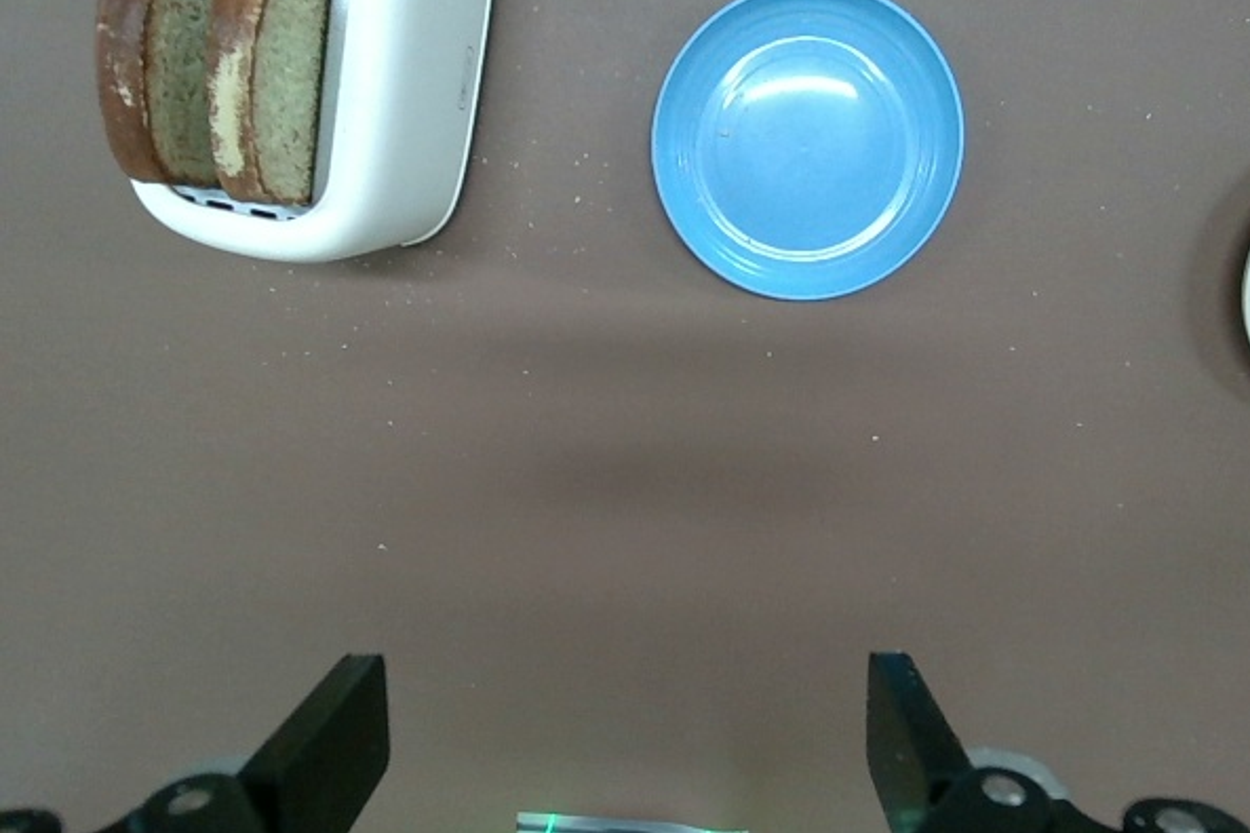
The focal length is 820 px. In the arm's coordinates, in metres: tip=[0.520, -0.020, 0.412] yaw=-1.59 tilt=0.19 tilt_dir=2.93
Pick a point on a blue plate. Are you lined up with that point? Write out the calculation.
Blue plate: pixel (808, 131)
Spot straight below the gripper: (688, 287)
Gap right in the picture ≈ 0.080 m
Gap up in the picture ≈ 0.104 m
Picture right, in the arm's axes = (cos(yaw), sin(yaw)) = (cos(-1.59), sin(-1.59)) = (-0.019, -1.000)
Picture up, in the arm's axes = (-sin(yaw), cos(yaw)) = (1.000, -0.019)
Move = gap right × picture right + gap up × picture up = 0.080 × (-0.019, -1.000) + 0.104 × (1.000, -0.019) = (0.102, -0.082) m
New position = tip + move = (0.520, -0.020) + (0.102, -0.082) = (0.622, -0.102) m
Distance to move = √(0.102² + (-0.082)²) = 0.131 m
Lined up (within 0.02 m)? 0.131 ≥ 0.02, so no
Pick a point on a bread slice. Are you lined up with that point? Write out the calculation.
Bread slice: pixel (268, 13)
Spot straight below the gripper: (688, 287)
Gap right in the picture ≈ -0.161 m
Gap up in the picture ≈ 0.154 m
Picture right, in the arm's axes = (cos(yaw), sin(yaw)) = (cos(-1.59), sin(-1.59)) = (-0.019, -1.000)
Picture up, in the arm's axes = (-sin(yaw), cos(yaw)) = (1.000, -0.019)
Move = gap right × picture right + gap up × picture up = -0.161 × (-0.019, -1.000) + 0.154 × (1.000, -0.019) = (0.157, 0.158) m
New position = tip + move = (0.520, -0.020) + (0.157, 0.158) = (0.677, 0.138) m
Distance to move = √(0.157² + 0.158²) = 0.223 m
Lined up (within 0.02 m)? 0.223 ≥ 0.02, so no
